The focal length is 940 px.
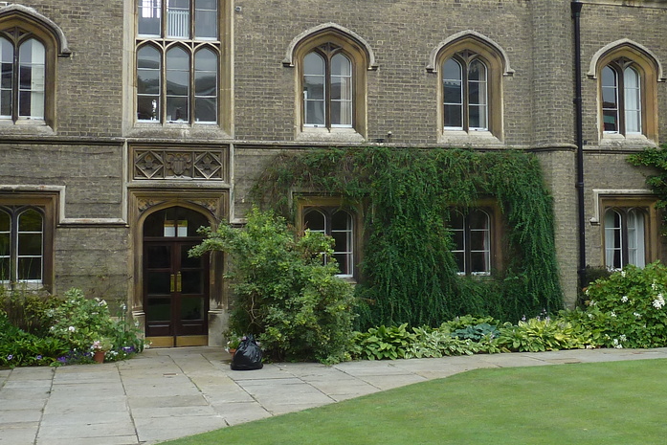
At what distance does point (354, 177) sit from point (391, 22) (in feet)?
10.4

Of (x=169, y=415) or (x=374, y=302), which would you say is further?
(x=374, y=302)

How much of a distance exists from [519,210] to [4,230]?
9181 mm

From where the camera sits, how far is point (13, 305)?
16.0 meters

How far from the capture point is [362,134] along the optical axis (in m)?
18.0

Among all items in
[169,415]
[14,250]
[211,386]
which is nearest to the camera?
[169,415]

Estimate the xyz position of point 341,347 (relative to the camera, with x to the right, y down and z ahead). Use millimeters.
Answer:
(151, 1982, 15179)

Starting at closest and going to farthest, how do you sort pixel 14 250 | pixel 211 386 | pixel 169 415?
1. pixel 169 415
2. pixel 211 386
3. pixel 14 250

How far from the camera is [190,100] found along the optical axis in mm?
17659

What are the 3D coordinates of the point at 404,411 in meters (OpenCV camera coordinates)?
(0.76, 1.97, 9.92)

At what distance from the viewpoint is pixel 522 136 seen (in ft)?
60.5

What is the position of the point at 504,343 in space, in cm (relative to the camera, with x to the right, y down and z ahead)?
(297, 208, 1615)

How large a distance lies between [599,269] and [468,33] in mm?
5301

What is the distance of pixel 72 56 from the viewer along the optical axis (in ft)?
55.9

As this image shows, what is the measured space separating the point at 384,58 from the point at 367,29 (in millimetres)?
645

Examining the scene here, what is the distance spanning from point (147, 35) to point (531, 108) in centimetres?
744

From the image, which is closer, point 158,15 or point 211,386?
point 211,386

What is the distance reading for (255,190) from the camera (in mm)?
17385

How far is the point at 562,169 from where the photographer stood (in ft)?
59.5

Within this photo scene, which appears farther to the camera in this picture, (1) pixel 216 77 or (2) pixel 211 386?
(1) pixel 216 77

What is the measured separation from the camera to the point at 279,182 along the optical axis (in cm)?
1736

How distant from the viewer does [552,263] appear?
17.8 meters

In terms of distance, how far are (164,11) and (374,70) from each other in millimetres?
3999
